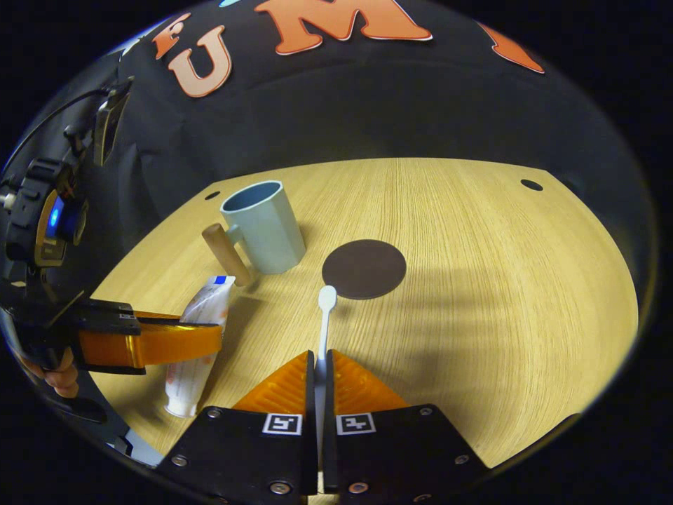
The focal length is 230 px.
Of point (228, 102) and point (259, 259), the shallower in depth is point (259, 259).
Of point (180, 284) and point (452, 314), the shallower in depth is point (452, 314).
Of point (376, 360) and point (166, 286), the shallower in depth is point (376, 360).
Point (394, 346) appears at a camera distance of 6.0in.
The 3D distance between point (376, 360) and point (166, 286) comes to 12.2in.
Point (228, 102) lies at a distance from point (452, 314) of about 29.6in.
